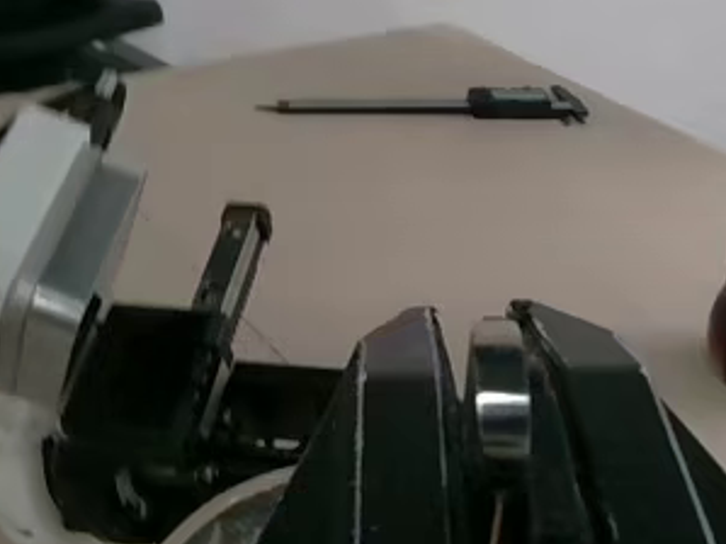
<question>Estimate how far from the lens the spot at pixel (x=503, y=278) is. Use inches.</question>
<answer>Around 19.4 in.</answer>
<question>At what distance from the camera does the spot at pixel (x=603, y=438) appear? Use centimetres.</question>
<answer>Around 6.9 cm.</answer>
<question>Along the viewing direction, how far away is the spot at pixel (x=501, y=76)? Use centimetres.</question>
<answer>Around 75.6 cm.</answer>
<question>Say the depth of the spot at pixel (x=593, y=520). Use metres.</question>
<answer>Around 0.064 m.</answer>
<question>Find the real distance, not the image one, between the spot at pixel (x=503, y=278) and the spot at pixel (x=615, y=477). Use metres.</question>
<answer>Around 0.431 m.</answer>
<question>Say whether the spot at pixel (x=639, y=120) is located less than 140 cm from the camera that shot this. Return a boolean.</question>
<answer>True</answer>
